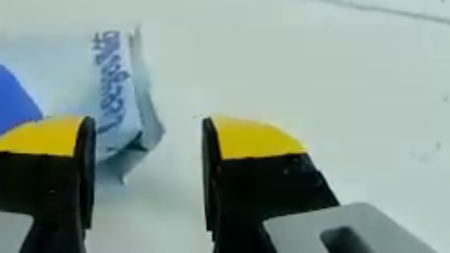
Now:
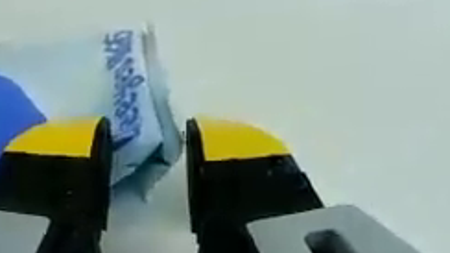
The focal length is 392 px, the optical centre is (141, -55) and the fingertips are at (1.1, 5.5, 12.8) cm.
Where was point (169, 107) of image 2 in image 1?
[150, 100]
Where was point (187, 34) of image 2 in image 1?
[173, 37]
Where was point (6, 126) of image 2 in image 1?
out of view
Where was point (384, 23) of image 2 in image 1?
[353, 42]
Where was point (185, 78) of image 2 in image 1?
[167, 76]
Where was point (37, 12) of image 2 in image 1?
[31, 6]
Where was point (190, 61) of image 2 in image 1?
[173, 61]
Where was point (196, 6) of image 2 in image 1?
[181, 11]
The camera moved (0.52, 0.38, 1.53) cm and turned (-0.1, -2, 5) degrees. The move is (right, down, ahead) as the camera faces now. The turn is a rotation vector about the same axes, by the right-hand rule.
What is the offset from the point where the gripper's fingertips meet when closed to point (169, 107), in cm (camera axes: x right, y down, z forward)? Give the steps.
Same point in image 1: (150, 100)
Lens distortion: too large to triangulate
Depth ≈ 14.0 cm
Right of the camera ≈ 1.0 cm
Down from the camera ≈ 6.2 cm
Offset = (right, down, depth) - fingertips = (1.0, 6.2, 14.0) - (1.1, 5.5, 12.8) = (-0.1, 0.7, 1.2) cm
Between the fingers? maybe
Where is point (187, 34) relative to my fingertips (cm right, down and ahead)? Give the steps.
Same point in image 1: (173, 37)
Lens distortion: small
Corrected for the turn = (173, 37) rotated by (0.1, 2, -5) degrees = (195, 33)
Shift in x = 195 - 187 = 8 px, too small to triangulate
Depth ≈ 22.0 cm
Right of the camera = (x - centre x) · depth / focal length = (187 - 141) · 22.0 / 392 = 2.6 cm
Down from the camera = (y - centre y) · depth / focal length = (34 - (-55)) · 22.0 / 392 = 5.0 cm
Offset = (right, down, depth) - fingertips = (2.6, 5.0, 22.0) - (1.1, 5.5, 12.8) = (1.5, -0.5, 9.2) cm
Between the fingers? no
